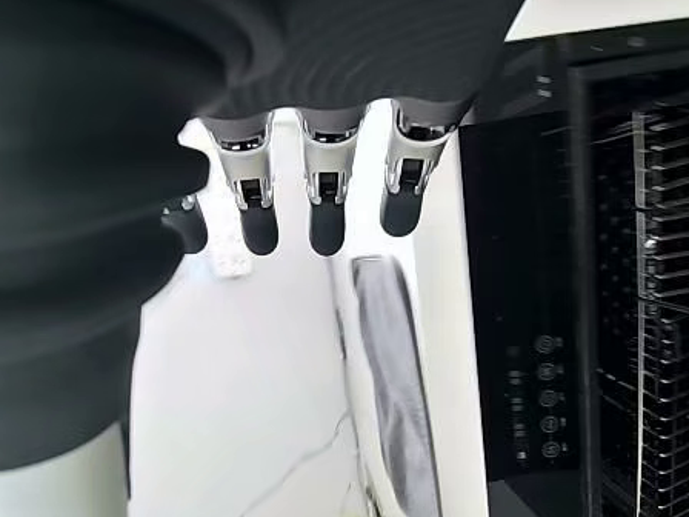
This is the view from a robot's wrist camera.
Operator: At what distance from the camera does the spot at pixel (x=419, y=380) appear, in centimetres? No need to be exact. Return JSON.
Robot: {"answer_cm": 33}
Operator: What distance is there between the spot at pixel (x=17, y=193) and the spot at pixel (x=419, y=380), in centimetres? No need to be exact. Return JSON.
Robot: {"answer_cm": 31}
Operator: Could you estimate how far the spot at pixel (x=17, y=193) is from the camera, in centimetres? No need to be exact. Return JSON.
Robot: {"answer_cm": 5}
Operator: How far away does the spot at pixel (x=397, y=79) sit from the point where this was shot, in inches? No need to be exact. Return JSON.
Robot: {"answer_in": 4}
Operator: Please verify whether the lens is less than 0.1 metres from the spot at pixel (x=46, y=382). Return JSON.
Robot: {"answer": true}
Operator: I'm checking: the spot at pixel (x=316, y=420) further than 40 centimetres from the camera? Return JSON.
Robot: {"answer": true}
